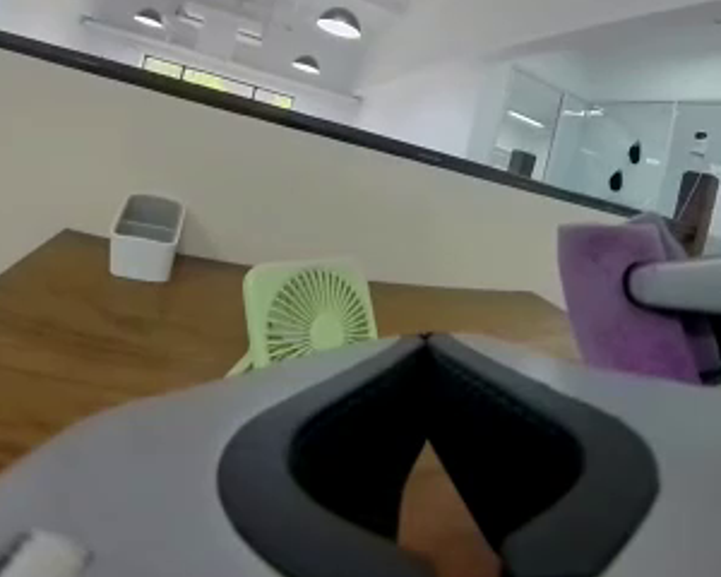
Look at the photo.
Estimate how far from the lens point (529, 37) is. 2.30 m
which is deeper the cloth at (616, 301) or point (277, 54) point (277, 54)
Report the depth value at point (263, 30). 4.95 m
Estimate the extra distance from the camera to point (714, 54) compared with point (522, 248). 1.09 m
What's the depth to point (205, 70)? 5.05 m
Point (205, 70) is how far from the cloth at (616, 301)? 6.52 m
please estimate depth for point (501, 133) 3.53 m
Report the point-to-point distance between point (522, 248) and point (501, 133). 3.32 m
